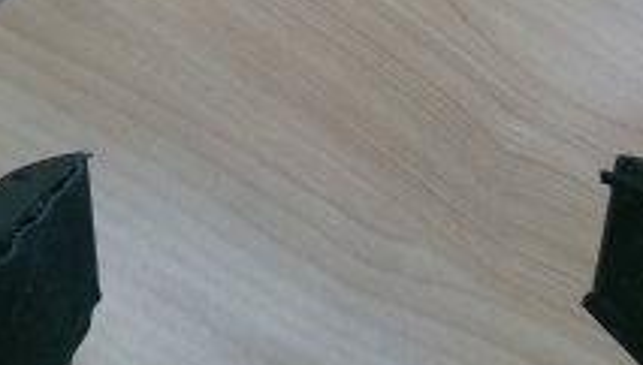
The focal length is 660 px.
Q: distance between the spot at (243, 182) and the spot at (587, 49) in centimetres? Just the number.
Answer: 14.4
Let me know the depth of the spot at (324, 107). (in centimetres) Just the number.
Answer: 20.7
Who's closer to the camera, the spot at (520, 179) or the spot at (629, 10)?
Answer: spot at (520, 179)
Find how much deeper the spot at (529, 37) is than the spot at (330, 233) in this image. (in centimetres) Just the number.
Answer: 5.0
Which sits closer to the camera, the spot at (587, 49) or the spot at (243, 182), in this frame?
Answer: spot at (243, 182)
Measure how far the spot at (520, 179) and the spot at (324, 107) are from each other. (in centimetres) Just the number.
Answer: 6.9
